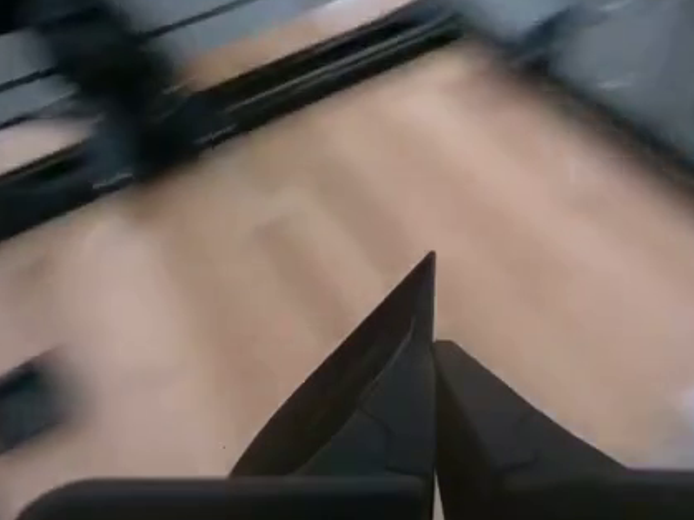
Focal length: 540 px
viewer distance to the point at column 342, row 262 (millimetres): 450
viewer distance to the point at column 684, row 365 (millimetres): 357
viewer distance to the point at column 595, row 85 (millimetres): 535
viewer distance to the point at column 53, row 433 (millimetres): 389
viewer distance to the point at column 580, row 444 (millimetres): 63
